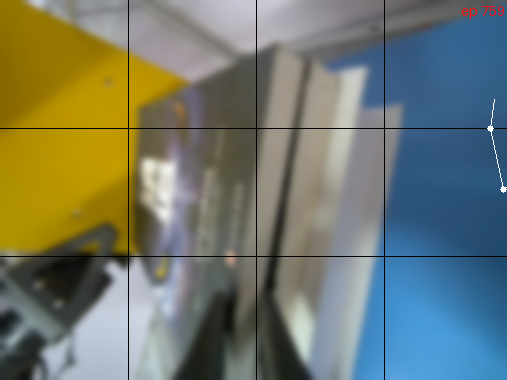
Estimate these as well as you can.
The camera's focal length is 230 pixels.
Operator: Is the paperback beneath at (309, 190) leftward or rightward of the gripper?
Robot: Right.
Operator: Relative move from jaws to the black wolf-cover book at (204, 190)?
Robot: Left: 1.8cm, then up: 2.6cm, then forward: 4.3cm.
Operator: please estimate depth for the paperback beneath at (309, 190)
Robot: Around 9.8cm.
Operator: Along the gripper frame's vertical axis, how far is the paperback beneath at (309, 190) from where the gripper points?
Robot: Up: 3.8cm.
